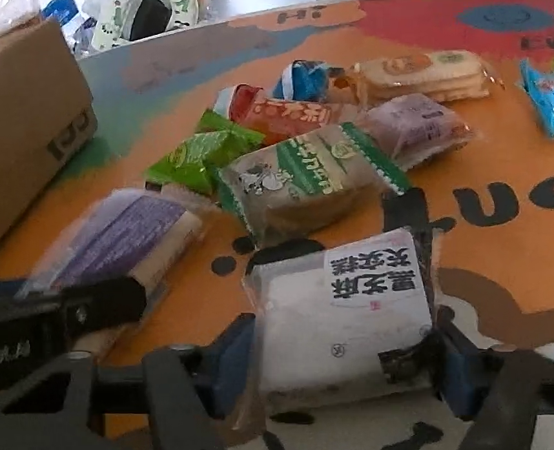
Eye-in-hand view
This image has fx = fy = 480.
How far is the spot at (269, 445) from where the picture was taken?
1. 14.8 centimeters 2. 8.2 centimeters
1
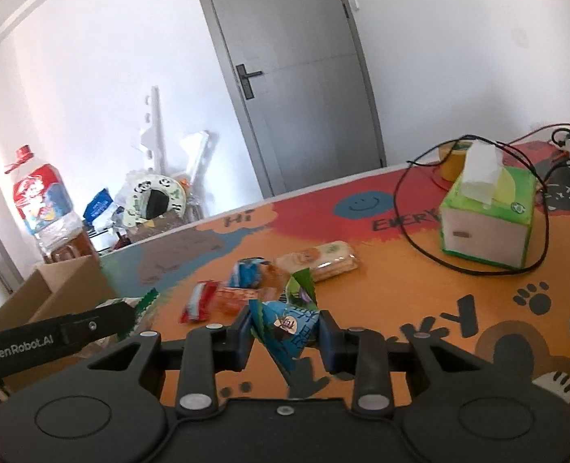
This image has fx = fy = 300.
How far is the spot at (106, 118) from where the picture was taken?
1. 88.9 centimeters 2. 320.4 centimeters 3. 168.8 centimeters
3
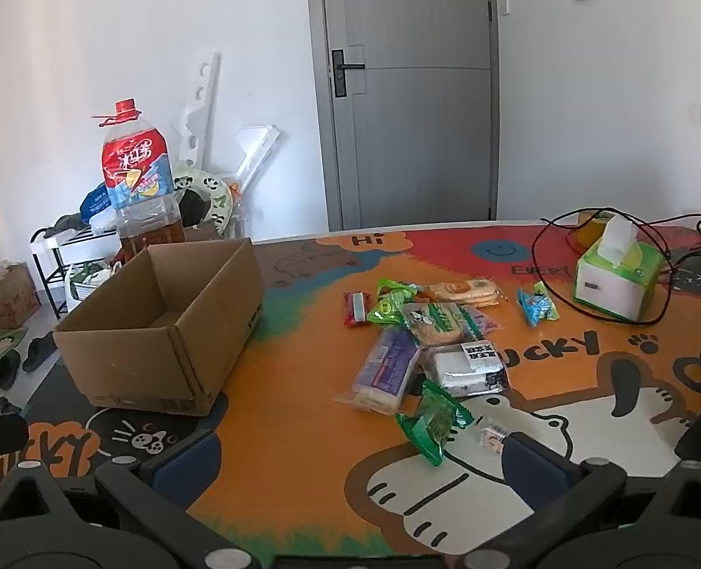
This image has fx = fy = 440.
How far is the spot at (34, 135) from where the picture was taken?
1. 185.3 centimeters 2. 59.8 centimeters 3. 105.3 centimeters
1
